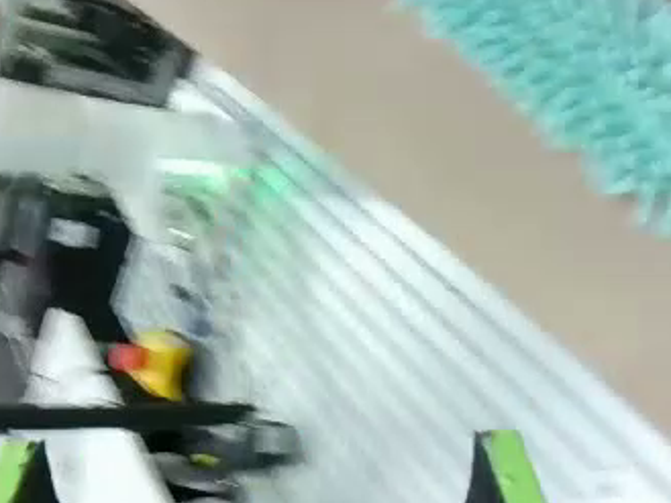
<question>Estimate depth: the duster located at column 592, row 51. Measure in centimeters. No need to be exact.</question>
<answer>38 cm</answer>
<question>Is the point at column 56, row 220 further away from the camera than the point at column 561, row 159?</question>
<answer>Yep</answer>
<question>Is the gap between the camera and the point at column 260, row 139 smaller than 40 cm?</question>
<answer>Nope</answer>
